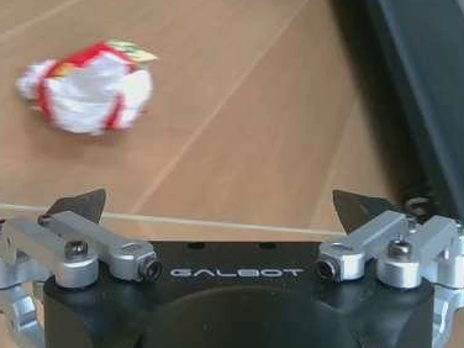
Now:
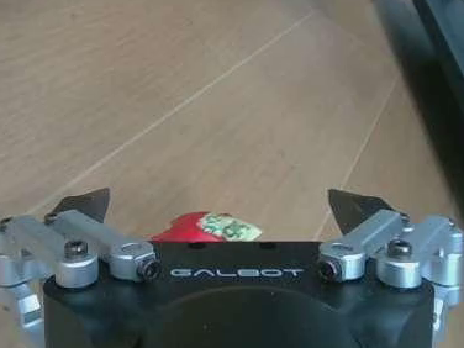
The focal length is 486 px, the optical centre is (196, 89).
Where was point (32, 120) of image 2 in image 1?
out of view
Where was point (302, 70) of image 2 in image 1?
out of view
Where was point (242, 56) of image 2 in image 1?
out of view
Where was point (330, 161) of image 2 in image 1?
[239, 49]
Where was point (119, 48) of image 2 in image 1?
out of view
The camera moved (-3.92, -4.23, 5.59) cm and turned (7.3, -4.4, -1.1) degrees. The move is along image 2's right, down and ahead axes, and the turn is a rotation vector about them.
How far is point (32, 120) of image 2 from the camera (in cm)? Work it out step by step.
In image 1: out of view, so can't triangulate
Depth ≈ 26.5 cm
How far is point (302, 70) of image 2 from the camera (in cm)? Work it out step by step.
In image 1: out of view, so can't triangulate
Depth ≈ 50.2 cm
